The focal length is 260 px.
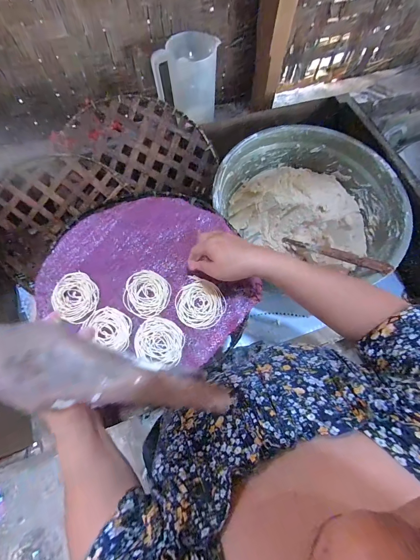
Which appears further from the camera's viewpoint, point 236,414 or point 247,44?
point 247,44

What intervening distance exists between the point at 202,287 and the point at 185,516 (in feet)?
0.948

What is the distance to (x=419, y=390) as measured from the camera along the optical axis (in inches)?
8.49

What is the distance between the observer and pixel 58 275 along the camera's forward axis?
448 millimetres

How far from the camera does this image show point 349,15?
0.658 meters

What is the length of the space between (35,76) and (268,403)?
0.777m

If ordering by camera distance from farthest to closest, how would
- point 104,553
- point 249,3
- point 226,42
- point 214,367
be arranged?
1. point 226,42
2. point 249,3
3. point 214,367
4. point 104,553

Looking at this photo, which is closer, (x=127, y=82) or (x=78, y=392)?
(x=78, y=392)

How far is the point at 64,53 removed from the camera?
0.549 metres

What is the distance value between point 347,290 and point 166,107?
55.1 centimetres

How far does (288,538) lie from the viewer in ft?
0.606

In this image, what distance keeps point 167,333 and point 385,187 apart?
57.1cm

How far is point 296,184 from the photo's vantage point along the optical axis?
666mm

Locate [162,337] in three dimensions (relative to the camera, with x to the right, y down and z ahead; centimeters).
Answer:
(-7.4, 9.1, 41.6)

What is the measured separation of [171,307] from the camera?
0.436 m

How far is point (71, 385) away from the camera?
0.211 meters

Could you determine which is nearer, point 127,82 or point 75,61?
point 75,61

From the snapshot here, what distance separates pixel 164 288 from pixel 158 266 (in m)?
0.045

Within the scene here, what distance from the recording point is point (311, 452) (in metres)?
0.228

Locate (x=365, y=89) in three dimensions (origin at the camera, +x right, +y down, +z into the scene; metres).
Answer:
(0.462, -0.567, 0.783)

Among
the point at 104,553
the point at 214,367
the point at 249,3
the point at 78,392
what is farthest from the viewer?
the point at 249,3

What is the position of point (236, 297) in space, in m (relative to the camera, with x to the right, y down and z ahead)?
(0.044, 0.029, 0.435)

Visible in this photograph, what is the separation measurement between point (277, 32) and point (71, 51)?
429 millimetres
